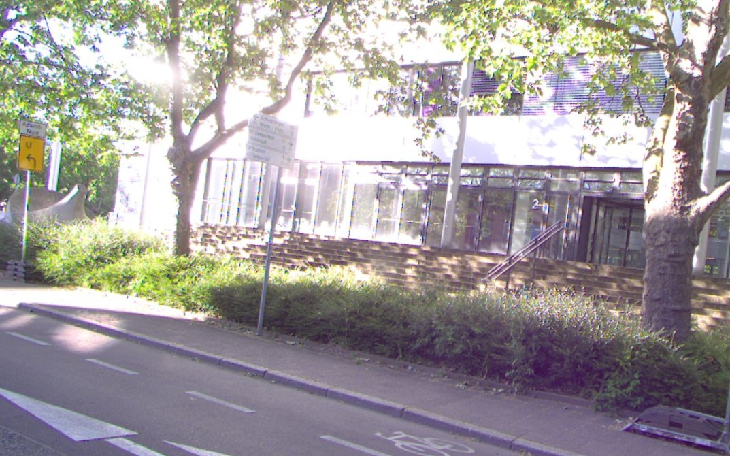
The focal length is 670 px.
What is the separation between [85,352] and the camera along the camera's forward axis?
9086 mm

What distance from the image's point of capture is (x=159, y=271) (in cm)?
1398

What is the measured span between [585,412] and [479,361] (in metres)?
1.75

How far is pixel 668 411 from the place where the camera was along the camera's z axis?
6944 millimetres

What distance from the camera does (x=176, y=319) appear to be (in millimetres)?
12762

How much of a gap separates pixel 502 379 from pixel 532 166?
50.1ft

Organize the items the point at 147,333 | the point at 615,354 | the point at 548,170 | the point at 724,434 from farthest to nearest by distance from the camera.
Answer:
the point at 548,170, the point at 147,333, the point at 615,354, the point at 724,434

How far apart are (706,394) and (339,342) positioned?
18.3 feet

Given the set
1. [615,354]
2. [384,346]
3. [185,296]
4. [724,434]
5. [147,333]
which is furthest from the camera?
[185,296]

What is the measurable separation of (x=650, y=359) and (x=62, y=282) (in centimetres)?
1293

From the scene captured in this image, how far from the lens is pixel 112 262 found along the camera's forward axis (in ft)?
51.5

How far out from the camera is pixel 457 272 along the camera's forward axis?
715 inches

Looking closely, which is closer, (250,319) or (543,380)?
(543,380)

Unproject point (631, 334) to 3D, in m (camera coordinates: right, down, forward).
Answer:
(3.36, 1.28, 8.05)

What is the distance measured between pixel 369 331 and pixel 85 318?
194 inches

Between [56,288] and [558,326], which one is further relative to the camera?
[56,288]

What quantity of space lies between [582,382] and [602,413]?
0.67 meters

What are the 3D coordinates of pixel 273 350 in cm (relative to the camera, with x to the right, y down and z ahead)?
(-137, 181, 1051)

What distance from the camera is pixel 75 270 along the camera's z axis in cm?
1565

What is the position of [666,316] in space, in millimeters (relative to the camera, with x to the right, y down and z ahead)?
(3847, 1068, 8101)

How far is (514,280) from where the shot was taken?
1701 cm

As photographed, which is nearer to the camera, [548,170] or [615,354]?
[615,354]

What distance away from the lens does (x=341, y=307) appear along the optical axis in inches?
455
